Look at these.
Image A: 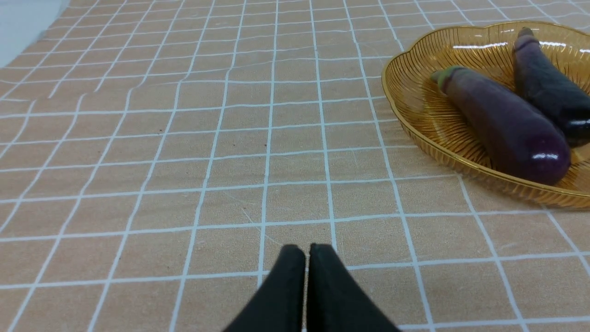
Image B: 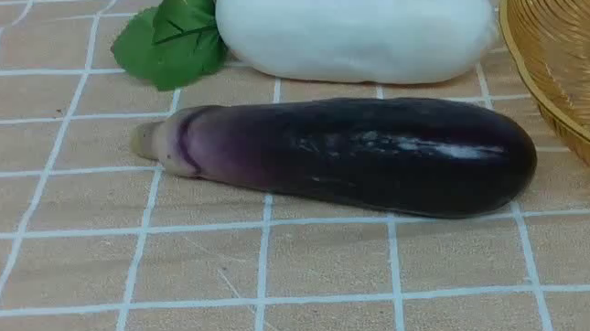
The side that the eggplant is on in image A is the right.
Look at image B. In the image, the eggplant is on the right.
